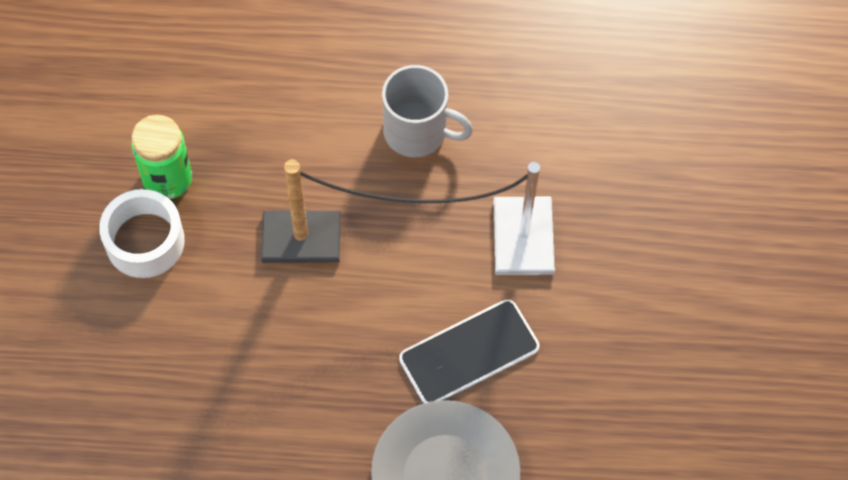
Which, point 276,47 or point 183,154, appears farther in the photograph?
point 276,47

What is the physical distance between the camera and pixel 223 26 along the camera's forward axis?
2214 mm

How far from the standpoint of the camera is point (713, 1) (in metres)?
2.238

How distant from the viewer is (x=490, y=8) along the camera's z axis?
2.230 meters

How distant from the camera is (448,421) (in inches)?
78.17

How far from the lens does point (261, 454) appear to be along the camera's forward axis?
197.8 centimetres

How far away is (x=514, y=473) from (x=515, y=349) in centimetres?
15.5

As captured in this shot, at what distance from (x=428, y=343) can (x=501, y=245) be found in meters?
0.152

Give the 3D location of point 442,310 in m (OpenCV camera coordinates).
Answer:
(0.022, 0.084, 2.054)

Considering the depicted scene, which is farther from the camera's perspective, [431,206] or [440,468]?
[431,206]

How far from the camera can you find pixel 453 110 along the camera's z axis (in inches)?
81.78

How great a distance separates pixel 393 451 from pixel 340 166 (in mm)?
378

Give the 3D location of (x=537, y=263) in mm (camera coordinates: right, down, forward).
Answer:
(136, 28, 2065)

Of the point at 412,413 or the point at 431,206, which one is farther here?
the point at 431,206

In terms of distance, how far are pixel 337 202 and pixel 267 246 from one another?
0.107 meters

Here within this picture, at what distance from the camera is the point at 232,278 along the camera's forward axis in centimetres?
206.9

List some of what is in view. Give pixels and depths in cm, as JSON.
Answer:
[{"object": "phone", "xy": [469, 352], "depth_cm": 202.4}, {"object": "mug", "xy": [418, 112], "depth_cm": 216.1}]

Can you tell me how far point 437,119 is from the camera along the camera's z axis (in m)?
2.072
